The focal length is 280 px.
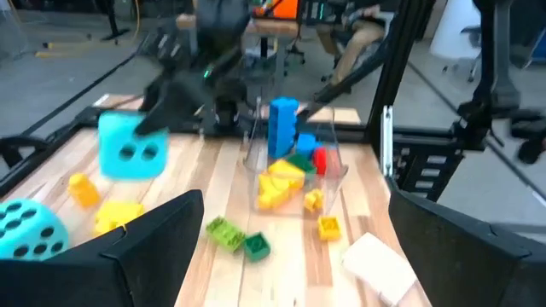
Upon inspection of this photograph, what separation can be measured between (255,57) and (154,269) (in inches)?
127.60

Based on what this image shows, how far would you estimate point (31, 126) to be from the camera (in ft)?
7.319

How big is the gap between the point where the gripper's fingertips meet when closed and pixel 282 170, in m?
0.431

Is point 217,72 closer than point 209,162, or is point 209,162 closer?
point 217,72

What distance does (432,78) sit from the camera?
11.596 feet

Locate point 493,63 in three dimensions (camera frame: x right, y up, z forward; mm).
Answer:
(472, 200, 588)

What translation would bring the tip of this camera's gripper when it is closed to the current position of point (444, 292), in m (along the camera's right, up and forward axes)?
(0.039, -0.020, -0.031)

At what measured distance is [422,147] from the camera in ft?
2.245

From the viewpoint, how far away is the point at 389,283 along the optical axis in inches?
15.06

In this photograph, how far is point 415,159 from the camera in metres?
0.703

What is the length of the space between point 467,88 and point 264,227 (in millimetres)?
3853

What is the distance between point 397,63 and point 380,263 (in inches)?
15.54

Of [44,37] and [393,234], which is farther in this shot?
[44,37]

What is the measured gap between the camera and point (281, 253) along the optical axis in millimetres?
434

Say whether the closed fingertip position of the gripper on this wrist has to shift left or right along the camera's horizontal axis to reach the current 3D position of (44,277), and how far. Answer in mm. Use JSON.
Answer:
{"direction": "left", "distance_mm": 45}

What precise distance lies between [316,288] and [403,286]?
11.8 centimetres

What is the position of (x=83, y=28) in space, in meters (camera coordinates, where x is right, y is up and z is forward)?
(-3.071, 2.046, 4.379)

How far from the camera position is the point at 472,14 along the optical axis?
3.529 m

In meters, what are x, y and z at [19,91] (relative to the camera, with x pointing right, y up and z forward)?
(-2.515, 0.634, 2.691)

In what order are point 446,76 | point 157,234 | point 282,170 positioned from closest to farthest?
1. point 157,234
2. point 282,170
3. point 446,76

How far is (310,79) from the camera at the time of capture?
3.149m

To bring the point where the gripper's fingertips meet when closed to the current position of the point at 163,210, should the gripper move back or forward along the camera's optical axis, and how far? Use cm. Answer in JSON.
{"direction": "back", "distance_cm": 2.4}

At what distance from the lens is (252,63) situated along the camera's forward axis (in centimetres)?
297.3

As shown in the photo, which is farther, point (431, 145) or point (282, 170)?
point (431, 145)

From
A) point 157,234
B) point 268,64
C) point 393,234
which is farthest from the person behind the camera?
point 268,64

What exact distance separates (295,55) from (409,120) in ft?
5.538

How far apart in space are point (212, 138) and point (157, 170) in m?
0.290
